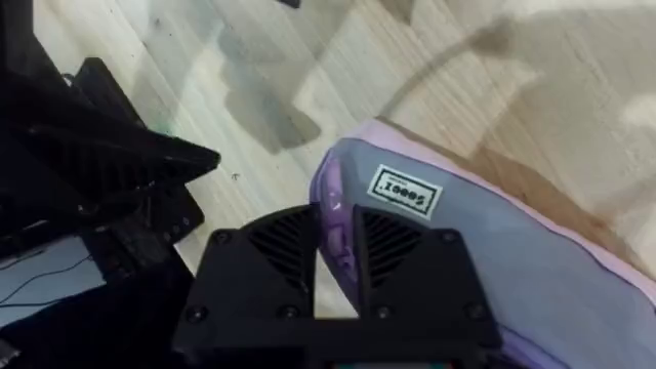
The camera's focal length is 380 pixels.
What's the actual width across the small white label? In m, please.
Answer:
about 0.019 m
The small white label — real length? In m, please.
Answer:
about 0.040 m
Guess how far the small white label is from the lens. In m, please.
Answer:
about 0.225 m
